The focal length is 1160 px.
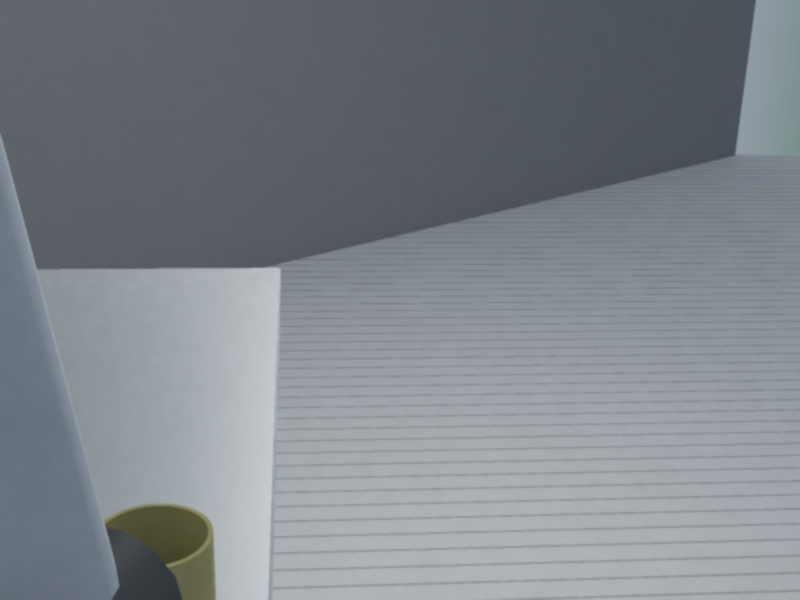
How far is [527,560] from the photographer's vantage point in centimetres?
225.7

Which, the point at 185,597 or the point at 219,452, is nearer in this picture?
the point at 185,597

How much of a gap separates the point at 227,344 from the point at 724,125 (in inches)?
172.16

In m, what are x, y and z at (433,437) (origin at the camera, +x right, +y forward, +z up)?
(0.078, 2.714, -0.320)

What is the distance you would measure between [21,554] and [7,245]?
0.125 meters

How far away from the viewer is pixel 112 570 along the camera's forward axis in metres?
0.502

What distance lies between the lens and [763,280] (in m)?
3.764

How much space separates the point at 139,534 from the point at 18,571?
0.910 feet

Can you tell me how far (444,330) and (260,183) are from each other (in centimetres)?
79.8

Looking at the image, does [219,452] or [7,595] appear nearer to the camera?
[7,595]

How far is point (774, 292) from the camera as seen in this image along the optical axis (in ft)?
12.022

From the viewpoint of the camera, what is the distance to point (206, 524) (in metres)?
0.722

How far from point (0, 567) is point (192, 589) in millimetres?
238

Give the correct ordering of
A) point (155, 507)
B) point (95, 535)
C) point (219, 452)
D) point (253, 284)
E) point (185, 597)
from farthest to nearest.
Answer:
point (253, 284) → point (219, 452) → point (155, 507) → point (185, 597) → point (95, 535)

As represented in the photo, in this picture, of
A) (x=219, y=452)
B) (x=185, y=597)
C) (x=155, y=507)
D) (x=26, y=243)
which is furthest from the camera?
(x=219, y=452)

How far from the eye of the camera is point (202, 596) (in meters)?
0.704

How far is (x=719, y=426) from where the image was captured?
2.803 m

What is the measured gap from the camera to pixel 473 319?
133.58 inches

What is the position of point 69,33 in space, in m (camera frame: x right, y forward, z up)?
(-0.881, 3.106, 0.711)

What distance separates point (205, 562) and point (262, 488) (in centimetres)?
22.8

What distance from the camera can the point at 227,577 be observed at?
0.815 m

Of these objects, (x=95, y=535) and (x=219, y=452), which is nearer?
(x=95, y=535)

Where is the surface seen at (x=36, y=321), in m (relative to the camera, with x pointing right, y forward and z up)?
(-0.143, 0.458, -0.008)
